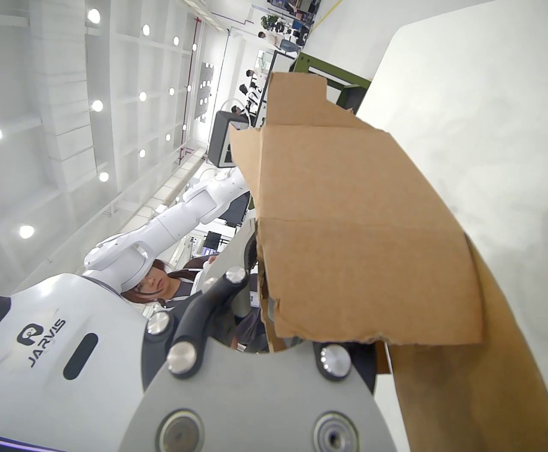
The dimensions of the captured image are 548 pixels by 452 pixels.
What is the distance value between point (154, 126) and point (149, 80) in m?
1.20

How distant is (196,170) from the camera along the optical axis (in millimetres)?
6800

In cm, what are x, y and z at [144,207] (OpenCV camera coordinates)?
(-359.1, -15.0, 589.4)

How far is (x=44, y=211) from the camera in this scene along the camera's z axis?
3661 millimetres

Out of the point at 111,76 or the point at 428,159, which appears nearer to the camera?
the point at 428,159

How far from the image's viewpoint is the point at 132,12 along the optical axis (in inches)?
154.68

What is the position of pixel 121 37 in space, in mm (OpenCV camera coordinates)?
(-3048, -3654, 3961)

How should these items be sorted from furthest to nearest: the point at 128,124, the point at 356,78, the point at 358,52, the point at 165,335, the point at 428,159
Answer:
the point at 128,124, the point at 358,52, the point at 356,78, the point at 428,159, the point at 165,335

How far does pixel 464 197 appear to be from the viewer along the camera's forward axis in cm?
23.2

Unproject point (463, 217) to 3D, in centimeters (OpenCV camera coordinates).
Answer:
(23.8, 0.6, 22.8)

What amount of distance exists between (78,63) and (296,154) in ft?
18.77

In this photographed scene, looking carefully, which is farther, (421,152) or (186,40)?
(186,40)

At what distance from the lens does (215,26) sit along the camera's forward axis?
5.76 metres

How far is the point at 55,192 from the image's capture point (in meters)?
3.82

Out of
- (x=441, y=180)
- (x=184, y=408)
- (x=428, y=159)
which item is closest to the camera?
(x=184, y=408)

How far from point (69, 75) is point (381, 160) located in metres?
5.65

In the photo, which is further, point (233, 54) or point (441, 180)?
point (233, 54)

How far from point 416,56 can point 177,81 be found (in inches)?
296.57

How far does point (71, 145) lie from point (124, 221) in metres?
2.16

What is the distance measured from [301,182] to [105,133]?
5990mm

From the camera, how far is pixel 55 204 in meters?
3.84

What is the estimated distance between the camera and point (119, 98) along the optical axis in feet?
14.62

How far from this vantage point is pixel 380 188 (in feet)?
0.30
